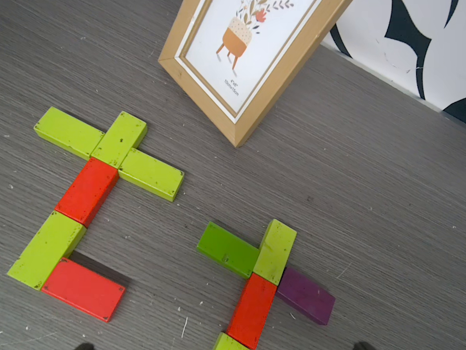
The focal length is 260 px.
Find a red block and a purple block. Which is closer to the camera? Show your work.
Red block: at (89, 292), depth: about 22.3 cm
Purple block: at (301, 293), depth: about 26.2 cm
Depths: 22.3 < 26.2
Closer to the camera: red block
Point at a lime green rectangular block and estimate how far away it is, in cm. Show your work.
Location: (55, 240)
Opposite edges: (31, 240), (59, 260)
Span in pixels = sqrt((59 - 31)^2 + (260 - 240)^2) = 34 px
Actual span: about 2.9 cm
Distance = focal length * actual span / span in pixels = 260 * 2.9 / 34 = 22.2 cm
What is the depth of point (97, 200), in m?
0.25
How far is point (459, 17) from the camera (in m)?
0.35
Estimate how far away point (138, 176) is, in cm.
26.4
